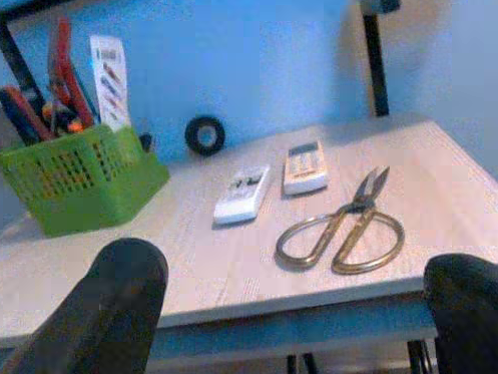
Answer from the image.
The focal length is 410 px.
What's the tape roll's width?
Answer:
6.6 centimetres
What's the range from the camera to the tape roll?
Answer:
68.5 centimetres
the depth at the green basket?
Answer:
48.5 centimetres
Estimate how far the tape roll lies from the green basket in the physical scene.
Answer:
25.3 centimetres
